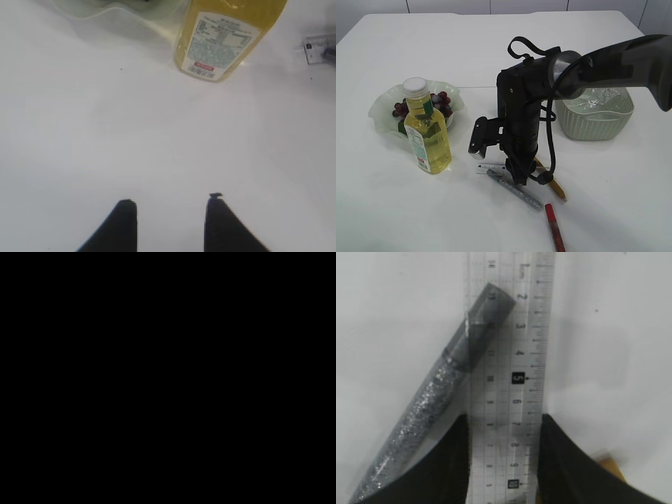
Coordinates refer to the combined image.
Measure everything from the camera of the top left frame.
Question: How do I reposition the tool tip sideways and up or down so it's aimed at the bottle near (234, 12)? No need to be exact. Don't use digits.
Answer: Forty millimetres right, then sixty-two millimetres up.

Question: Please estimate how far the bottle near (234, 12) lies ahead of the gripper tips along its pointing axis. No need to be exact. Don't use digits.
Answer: One hundred thirty-four millimetres.

